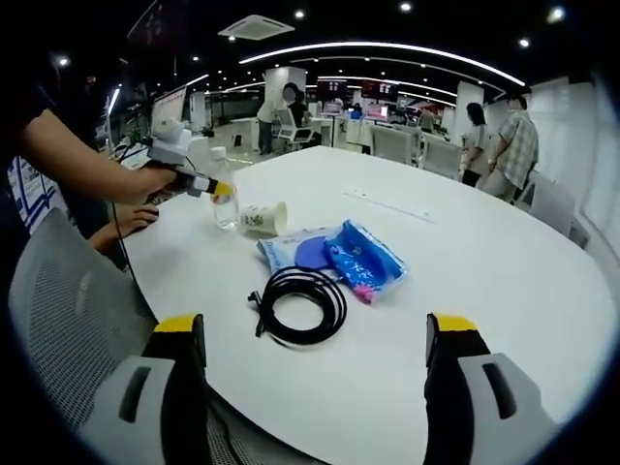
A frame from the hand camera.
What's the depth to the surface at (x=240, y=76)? ~4.469 meters
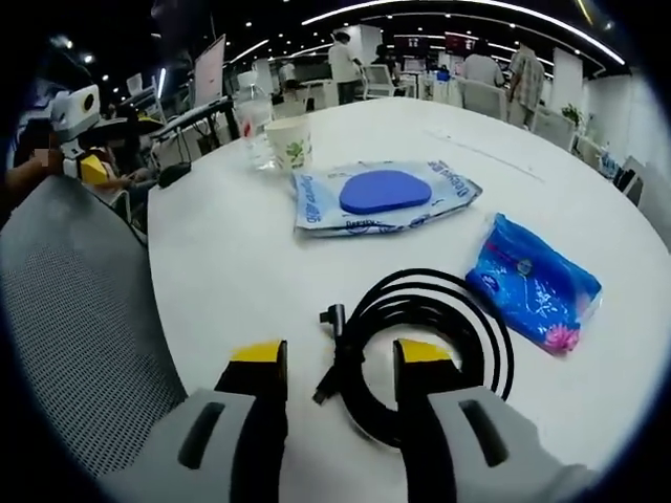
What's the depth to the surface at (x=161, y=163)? ~1.302 meters
